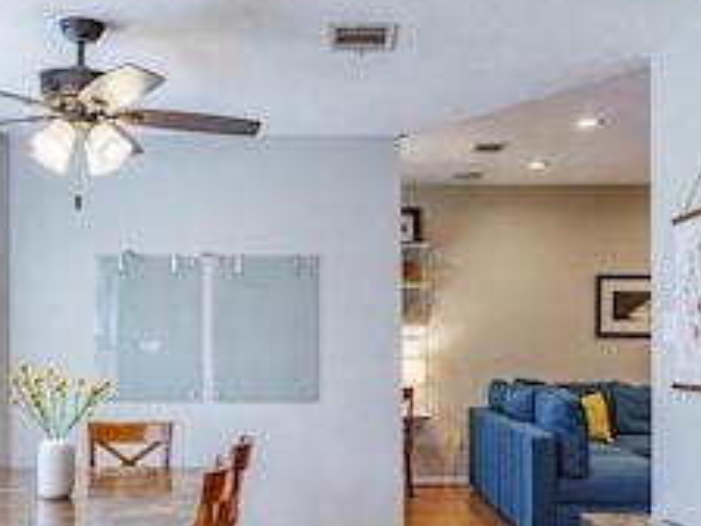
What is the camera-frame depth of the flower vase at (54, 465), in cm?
320.1
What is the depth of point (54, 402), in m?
3.328
